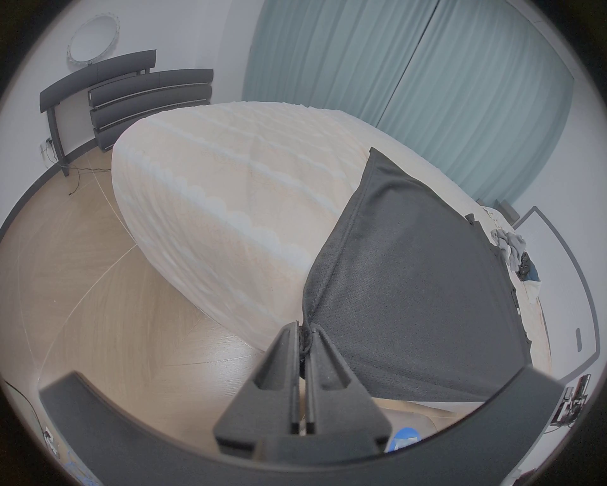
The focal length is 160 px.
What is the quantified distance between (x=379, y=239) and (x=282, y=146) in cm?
19.9

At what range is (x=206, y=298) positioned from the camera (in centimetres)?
24.5

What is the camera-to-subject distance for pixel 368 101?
1.136 meters

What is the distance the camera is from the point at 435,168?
35.40 inches

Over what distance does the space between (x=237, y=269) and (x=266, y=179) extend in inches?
3.88

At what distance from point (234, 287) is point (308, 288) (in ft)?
0.297

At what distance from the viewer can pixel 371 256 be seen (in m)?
0.148

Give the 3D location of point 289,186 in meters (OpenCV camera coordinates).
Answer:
(-0.014, -0.061, 0.171)

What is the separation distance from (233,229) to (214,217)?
2.3cm

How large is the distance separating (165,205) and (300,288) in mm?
170

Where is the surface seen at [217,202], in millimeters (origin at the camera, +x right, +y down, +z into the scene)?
(-78, -37, 138)

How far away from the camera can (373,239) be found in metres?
0.160

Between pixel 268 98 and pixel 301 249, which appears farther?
pixel 268 98

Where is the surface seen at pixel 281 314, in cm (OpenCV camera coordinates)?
(-2.0, 6.9, 15.1)

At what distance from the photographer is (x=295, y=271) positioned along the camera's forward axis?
0.130 m

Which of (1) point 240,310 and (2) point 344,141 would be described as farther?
(2) point 344,141

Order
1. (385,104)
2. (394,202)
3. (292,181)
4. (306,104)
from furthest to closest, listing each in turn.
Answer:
1. (306,104)
2. (385,104)
3. (394,202)
4. (292,181)

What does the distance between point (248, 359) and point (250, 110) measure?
0.654 meters

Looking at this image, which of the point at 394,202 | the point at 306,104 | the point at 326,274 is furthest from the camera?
the point at 306,104

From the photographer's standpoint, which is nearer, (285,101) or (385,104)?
(385,104)

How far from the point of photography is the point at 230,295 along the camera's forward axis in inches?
7.04

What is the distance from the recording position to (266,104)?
42.8 cm

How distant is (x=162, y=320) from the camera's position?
14.32 inches
